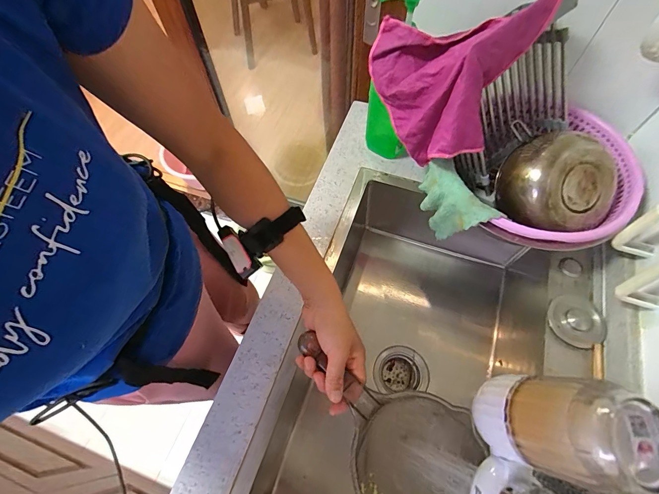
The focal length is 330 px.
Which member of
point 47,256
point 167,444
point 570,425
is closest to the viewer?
point 570,425

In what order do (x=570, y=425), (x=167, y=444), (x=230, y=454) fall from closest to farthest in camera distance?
1. (x=570, y=425)
2. (x=230, y=454)
3. (x=167, y=444)

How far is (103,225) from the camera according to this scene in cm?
23.9

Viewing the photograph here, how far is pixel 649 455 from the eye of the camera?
0.163 meters

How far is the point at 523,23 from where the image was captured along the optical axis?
1.443ft

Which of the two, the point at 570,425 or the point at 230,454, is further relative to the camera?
the point at 230,454

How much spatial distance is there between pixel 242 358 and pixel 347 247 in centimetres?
48.8

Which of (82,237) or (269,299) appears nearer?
(82,237)

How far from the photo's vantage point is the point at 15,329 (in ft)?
0.654

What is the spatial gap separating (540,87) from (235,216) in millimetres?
568

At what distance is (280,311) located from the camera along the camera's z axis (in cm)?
54.8

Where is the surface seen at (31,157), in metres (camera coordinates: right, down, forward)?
(-0.171, -0.051, 0.189)

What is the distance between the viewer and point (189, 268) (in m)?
0.471

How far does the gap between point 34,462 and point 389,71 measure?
1306mm

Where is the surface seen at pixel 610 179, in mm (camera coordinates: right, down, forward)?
(429, -104, 507)

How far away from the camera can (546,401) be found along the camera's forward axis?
197 mm

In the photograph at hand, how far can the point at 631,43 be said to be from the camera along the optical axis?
1.614 ft

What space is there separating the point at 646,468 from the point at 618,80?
64.0 cm

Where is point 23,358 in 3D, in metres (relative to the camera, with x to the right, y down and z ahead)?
(-0.187, 0.068, 0.203)

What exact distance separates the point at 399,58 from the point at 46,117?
0.478 m

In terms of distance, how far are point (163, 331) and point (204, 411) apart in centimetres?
107.5

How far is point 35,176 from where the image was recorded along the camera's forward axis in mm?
193

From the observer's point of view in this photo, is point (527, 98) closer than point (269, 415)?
No
